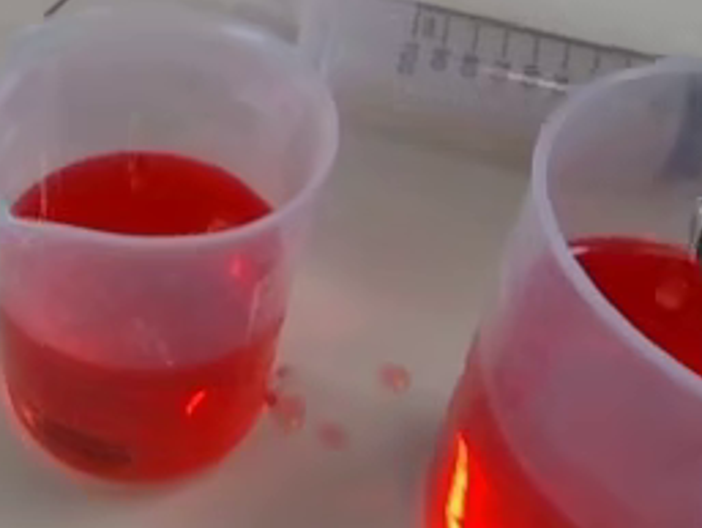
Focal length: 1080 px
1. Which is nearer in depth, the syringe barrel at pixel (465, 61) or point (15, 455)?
point (15, 455)
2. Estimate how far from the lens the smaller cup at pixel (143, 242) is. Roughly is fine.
around 192 mm
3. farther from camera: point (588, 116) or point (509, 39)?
point (509, 39)
